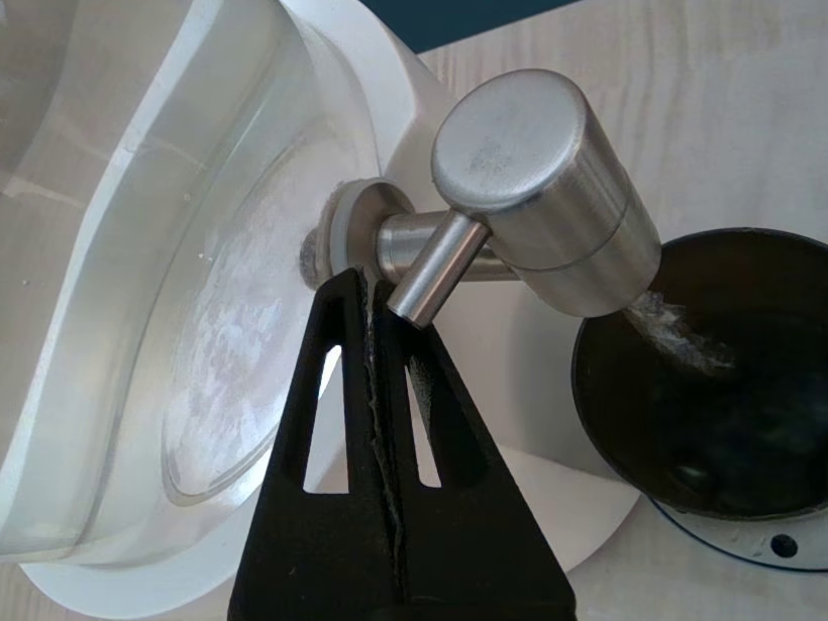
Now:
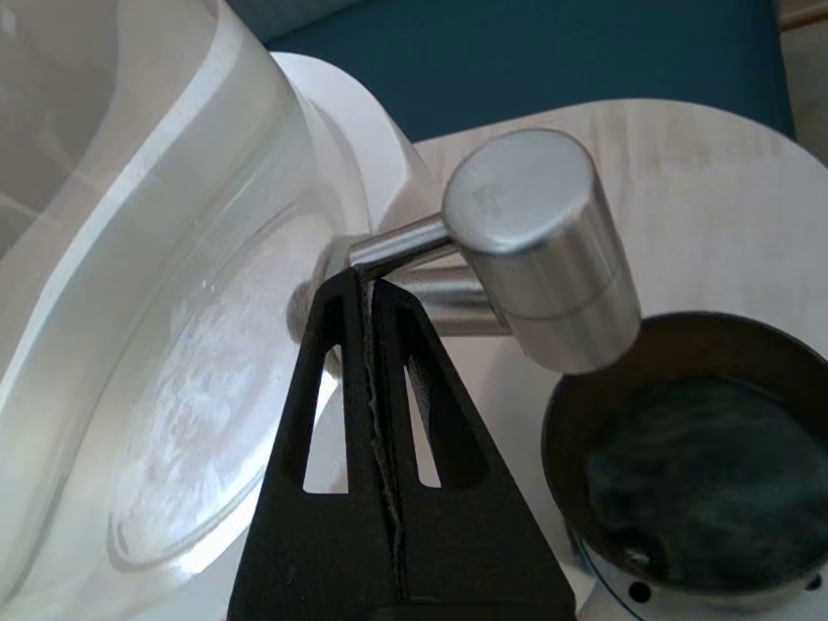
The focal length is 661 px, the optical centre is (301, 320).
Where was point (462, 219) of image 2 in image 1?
[455, 179]
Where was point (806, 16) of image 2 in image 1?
out of view
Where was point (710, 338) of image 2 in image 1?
[753, 255]
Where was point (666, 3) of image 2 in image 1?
out of view
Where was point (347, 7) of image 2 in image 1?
out of view
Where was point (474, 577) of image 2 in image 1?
on the gripper
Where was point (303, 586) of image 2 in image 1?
on the gripper
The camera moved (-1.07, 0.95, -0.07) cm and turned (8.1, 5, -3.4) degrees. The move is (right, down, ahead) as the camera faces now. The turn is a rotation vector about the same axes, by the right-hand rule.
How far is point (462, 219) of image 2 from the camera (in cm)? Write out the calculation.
Same point in image 1: (455, 179)
Lens distortion: small
Without the rotation = (455, 179) rotated by (-8.1, -5, 3.4) degrees = (398, 283)
Parallax in x = 398 - 462 = -64 px
Pixels from centre = 398 - 301 = 97 px
Depth = (focal length * move right - pixels from centre * move ahead) / parallax = (661 * (-1.07) - 97 * (-0.07)) / (-64) = (-707.27 - (-6.79)) / (-64) = -700.48 / (-64) = 10.9 cm
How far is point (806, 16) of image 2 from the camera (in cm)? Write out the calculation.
Same point in image 1: out of view, so can't triangulate
Depth: about 105.5 cm
